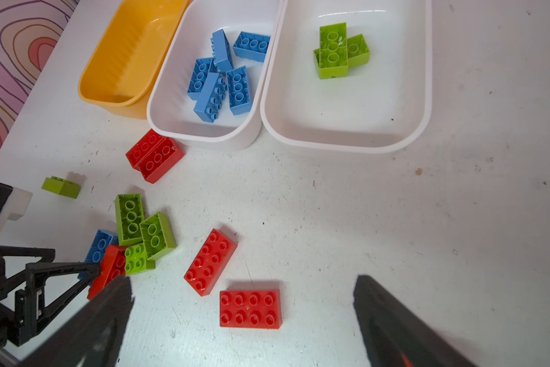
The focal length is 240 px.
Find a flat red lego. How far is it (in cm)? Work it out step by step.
Location: (250, 309)
Edges: (219, 309), (280, 309)
Apparent size = 280 − 219 = 61 px
Real size ≈ 6.6 cm
Distance = focal length × real size / apparent size = 240 × 6.6 / 61 = 26.0 cm
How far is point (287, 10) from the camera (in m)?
0.323
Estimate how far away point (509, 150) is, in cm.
24.2
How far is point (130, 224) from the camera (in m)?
0.331
